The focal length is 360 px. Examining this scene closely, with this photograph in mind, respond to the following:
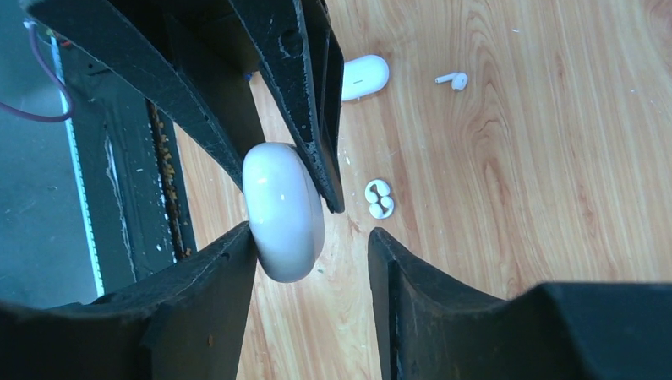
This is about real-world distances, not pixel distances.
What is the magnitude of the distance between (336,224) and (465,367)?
368mm

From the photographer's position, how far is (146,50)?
0.112 m

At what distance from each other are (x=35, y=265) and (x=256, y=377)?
1.185 ft

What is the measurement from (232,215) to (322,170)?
323mm

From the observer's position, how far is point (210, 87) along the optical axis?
0.141m

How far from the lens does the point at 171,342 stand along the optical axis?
0.215 ft

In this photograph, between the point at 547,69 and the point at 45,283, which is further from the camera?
the point at 45,283

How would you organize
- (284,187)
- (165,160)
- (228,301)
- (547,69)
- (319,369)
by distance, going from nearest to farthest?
(228,301) → (284,187) → (547,69) → (319,369) → (165,160)

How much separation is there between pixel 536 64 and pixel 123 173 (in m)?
0.508

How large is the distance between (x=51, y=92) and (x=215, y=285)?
1.846 ft

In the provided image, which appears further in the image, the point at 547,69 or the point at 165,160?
the point at 165,160

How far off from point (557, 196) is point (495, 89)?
0.127 metres

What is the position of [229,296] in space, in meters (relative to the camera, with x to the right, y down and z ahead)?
(-0.031, 0.031, 0.104)

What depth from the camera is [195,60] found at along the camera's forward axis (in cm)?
13.4

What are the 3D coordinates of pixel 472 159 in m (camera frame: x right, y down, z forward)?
(0.145, -0.033, 0.390)

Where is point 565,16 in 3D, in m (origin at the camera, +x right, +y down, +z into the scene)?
(0.232, -0.175, 0.368)

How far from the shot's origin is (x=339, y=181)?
0.168 metres

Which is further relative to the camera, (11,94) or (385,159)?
(11,94)

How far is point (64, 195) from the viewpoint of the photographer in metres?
0.491

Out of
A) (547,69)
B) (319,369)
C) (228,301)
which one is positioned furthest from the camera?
(319,369)

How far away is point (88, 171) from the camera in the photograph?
47.9cm

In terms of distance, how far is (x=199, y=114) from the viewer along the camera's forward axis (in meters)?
0.133

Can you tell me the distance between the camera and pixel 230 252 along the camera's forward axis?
0.110 meters
